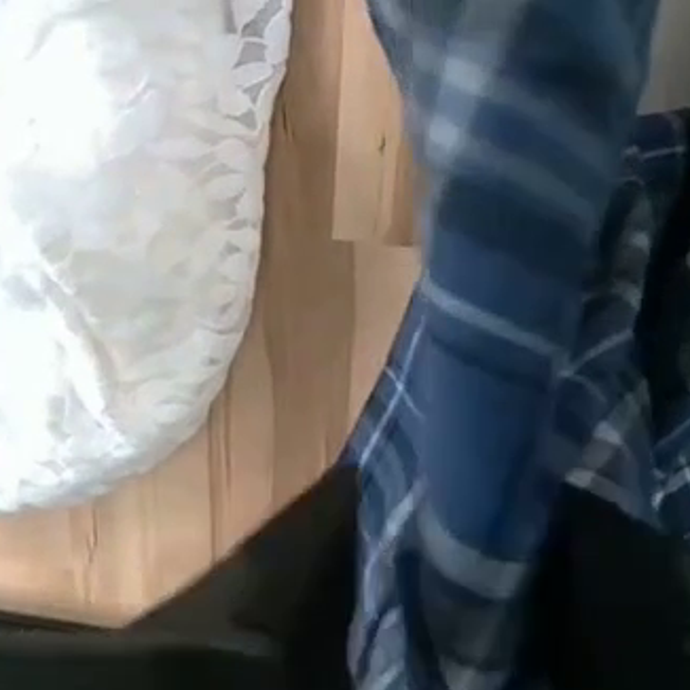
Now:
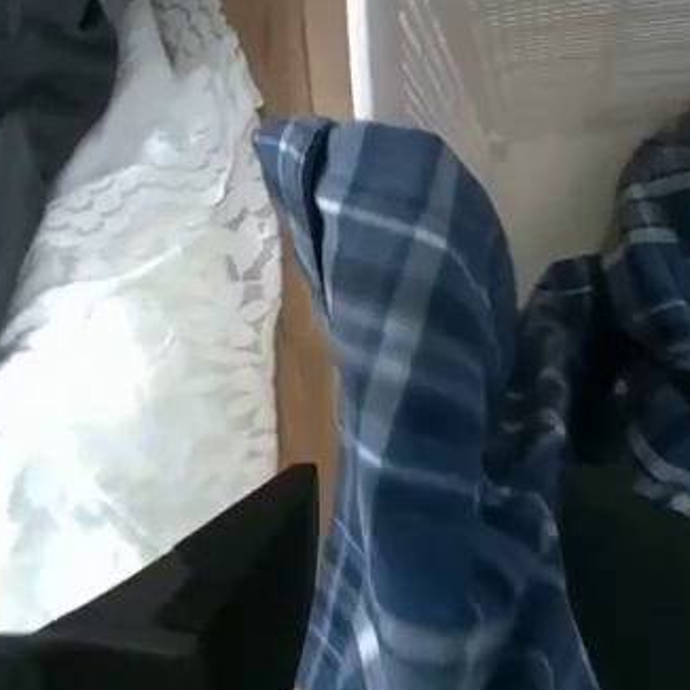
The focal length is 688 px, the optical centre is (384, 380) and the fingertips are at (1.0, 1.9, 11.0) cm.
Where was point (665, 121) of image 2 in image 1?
out of view
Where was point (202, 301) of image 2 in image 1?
[187, 48]
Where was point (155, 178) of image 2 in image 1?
out of view
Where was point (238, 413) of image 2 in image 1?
[218, 196]
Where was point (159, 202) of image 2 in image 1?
out of view
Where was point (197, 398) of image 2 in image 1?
[170, 166]
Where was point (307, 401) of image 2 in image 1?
[304, 207]
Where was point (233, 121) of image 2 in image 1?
out of view
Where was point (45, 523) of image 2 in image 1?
out of view
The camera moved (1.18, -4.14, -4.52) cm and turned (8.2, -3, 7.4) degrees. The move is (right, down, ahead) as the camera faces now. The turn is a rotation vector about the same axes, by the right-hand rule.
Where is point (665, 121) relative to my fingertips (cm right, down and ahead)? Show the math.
Match in image 1: out of view, so can't triangulate
Depth ~ 28.9 cm
Right of the camera ~ 11.9 cm
Down from the camera ~ -11.0 cm
From the fingertips = (right, down, depth) - fingertips = (11.9, -11.0, 28.9) - (1.0, 1.9, 11.0) = (10.9, -12.9, 17.9) cm
Between the fingers? no
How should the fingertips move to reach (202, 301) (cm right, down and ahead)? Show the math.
Match in image 1: (187, 48)
Lens distortion: small
Without the rotation = (187, 48) rotated by (-8.2, 3, -7.4) degrees = (203, 189)
Disparity in y = 189 - 301 = -112 px
Pixels from centre = 189 - 380 = -191 px
Depth = (focal length * move down - pixels from centre * move ahead) / disparity = (688 * (-4.14) - (-191) * (-4.52)) / (-112) = (-2848.32 - 863.32) / (-112) = -3711.64 / (-112) = 33.1 cm
Right of the camera = (x - centre x) * depth / focal length = (202 - 384) * 33.1 / 688 = -8.8 cm
Down from the camera = (y - centre y) * depth / focal length = (301 - 380) * 33.1 / 688 = -3.8 cm
From the fingertips = (right, down, depth) - fingertips = (-8.8, -3.8, 33.1) - (1.0, 1.9, 11.0) = (-9.8, -5.7, 22.1) cm
Between the fingers? no
